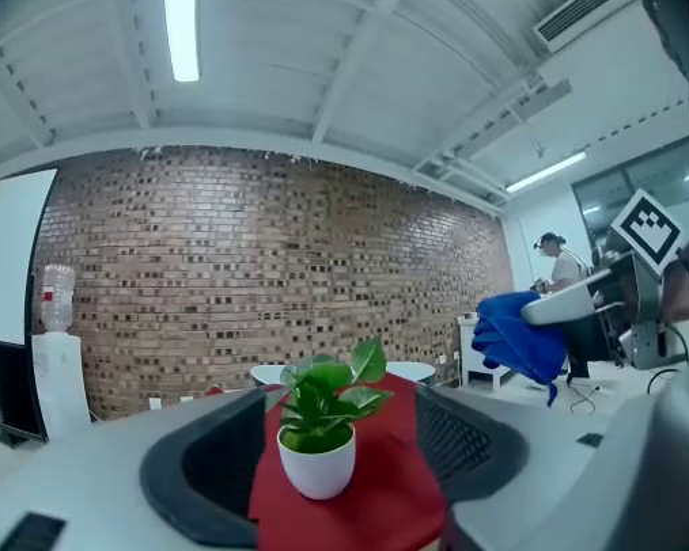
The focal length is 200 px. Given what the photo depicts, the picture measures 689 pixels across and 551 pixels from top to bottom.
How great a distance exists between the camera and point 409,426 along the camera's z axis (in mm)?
421

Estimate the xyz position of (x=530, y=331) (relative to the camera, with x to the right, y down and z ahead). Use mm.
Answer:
(211, 62, 182)

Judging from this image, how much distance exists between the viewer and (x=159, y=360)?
134.7 centimetres

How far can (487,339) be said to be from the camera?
0.239 meters

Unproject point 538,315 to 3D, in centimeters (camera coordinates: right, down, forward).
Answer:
(21.0, 4.1, 17.2)

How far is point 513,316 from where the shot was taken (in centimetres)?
21.2

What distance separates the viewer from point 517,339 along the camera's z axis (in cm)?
18.9

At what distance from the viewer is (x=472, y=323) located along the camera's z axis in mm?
2625

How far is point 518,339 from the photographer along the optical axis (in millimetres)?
187

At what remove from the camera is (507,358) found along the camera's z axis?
20.0cm

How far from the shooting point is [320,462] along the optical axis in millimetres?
227
